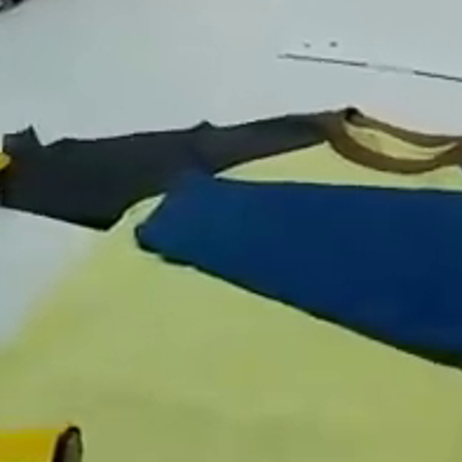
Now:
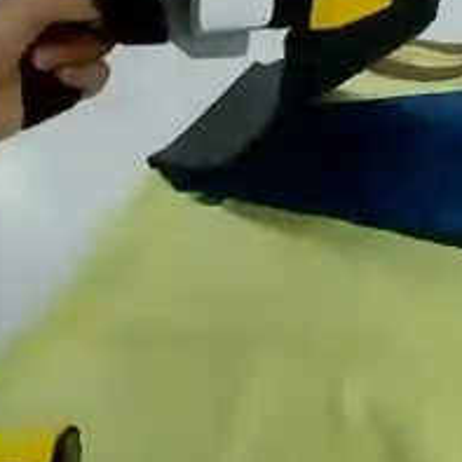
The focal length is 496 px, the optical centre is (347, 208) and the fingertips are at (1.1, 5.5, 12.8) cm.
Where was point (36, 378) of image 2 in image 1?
out of view
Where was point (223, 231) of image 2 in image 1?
[184, 296]
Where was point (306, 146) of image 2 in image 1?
[269, 223]
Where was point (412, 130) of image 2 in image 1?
[373, 225]
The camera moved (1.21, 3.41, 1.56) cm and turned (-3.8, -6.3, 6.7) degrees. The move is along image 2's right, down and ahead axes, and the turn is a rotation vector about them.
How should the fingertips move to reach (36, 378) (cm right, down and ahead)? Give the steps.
In image 1: out of view, so can't triangulate
Depth ≈ 25.7 cm
Right of the camera ≈ -19.8 cm
Down from the camera ≈ 10.8 cm
Offset = (right, down, depth) - fingertips = (-19.8, 10.8, 25.7) - (1.1, 5.5, 12.8) = (-20.9, 5.3, 12.9) cm
Is that point where the fingertips would close? no
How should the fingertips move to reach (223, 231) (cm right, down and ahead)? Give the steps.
In image 1: (184, 296)
Lens distortion: too large to triangulate
Depth ≈ 30.2 cm
Right of the camera ≈ -7.7 cm
Down from the camera ≈ 1.4 cm
Offset = (right, down, depth) - fingertips = (-7.7, 1.4, 30.2) - (1.1, 5.5, 12.8) = (-8.8, -4.1, 17.4) cm
Is that point where the fingertips would close? no
